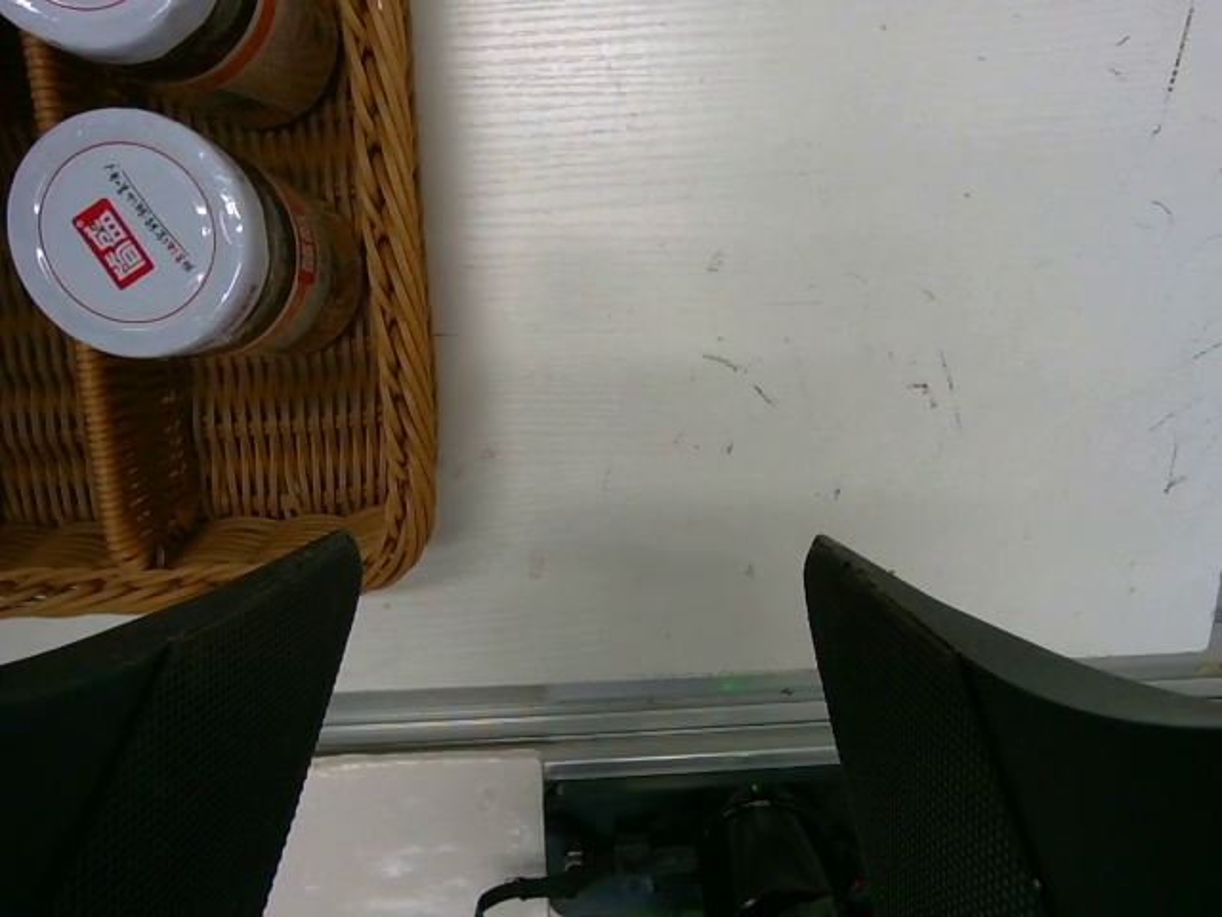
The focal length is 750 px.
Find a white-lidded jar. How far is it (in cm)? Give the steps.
Location: (155, 247)
Edge pixels: (120, 353), (232, 160)
Size in pixels = sqrt((232 - 120)**2 + (353 - 160)**2) = 223 px
True size ~ 5.7 cm
Distance from the camera = focal length * true size / size in pixels = 750 * 5.7 / 223 = 19.2 cm
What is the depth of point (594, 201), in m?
0.286
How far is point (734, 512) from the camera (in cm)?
31.9
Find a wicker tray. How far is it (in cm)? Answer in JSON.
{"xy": [159, 478], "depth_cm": 26.9}
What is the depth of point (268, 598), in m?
0.111
